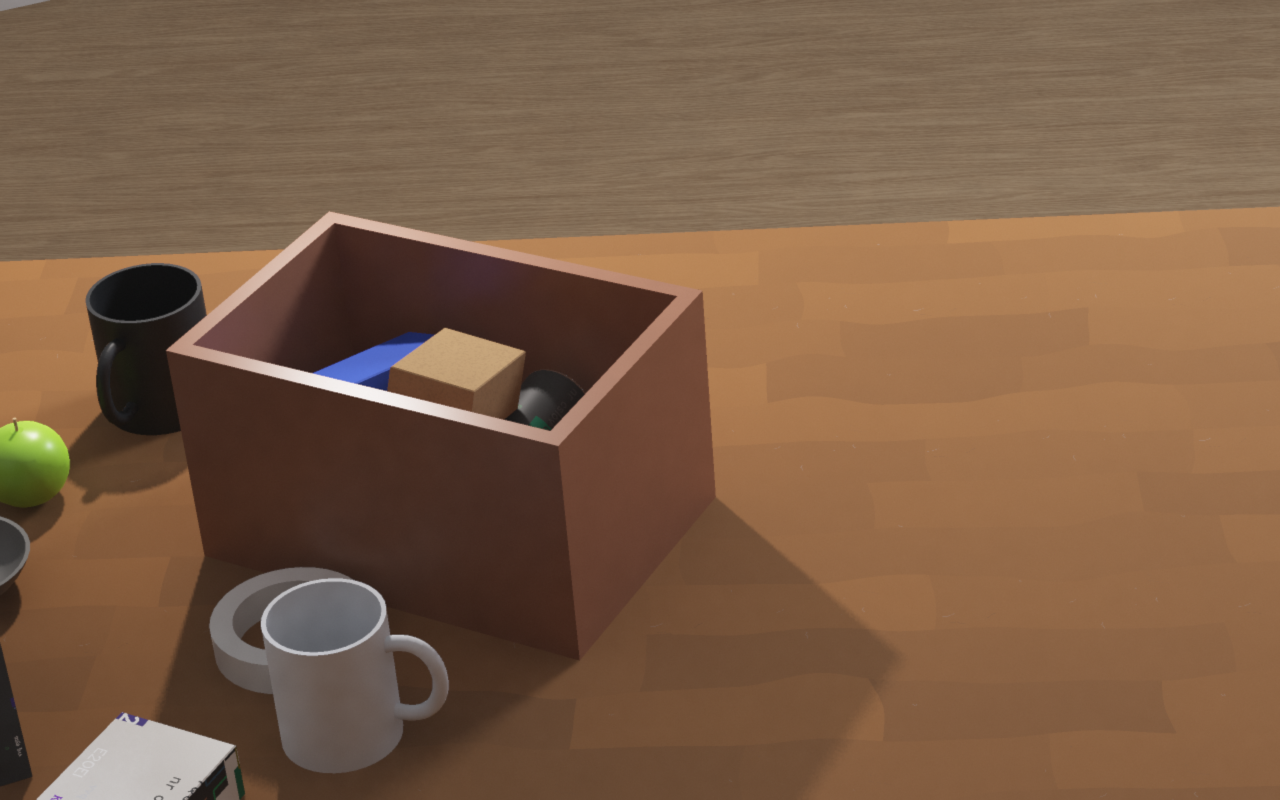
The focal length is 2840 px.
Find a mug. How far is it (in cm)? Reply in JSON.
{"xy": [344, 685], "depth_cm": 174.1}
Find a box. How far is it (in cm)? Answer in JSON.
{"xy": [461, 374], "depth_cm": 186.1}
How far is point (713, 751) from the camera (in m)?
1.770
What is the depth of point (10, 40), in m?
4.898
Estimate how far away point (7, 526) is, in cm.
198.3
